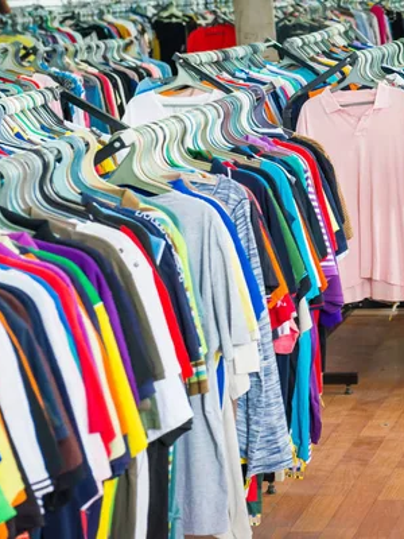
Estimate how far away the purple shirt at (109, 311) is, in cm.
271.1
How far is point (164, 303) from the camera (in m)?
2.977
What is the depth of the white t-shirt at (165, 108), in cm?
486.3
